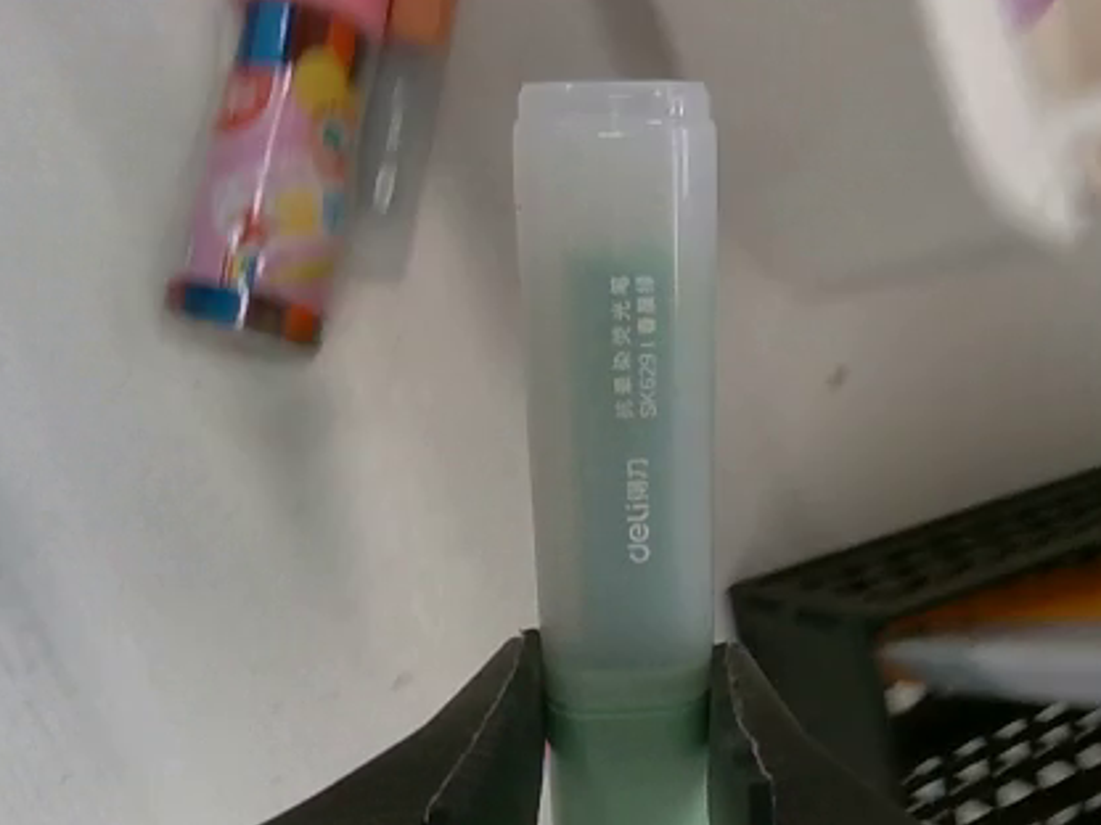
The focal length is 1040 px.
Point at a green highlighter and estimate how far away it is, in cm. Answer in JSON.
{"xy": [615, 167], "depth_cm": 11.8}
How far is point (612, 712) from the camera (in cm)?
14.1
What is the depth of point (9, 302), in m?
0.289
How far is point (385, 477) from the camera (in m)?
0.335
